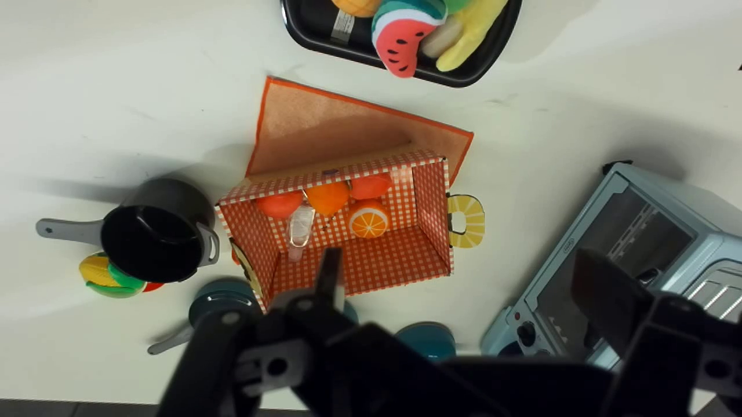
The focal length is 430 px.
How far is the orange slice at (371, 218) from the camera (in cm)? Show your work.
Real size ≈ 5.4 cm
Endpoints: (349, 218), (389, 218)
Apparent size = 389 - 349 = 40 px
Distance from the camera = focal length × real size / apparent size = 430 × 5.4 / 40 = 58.0 cm
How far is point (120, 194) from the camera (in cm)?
55.2
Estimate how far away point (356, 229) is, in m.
0.570
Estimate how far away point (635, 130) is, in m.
0.600
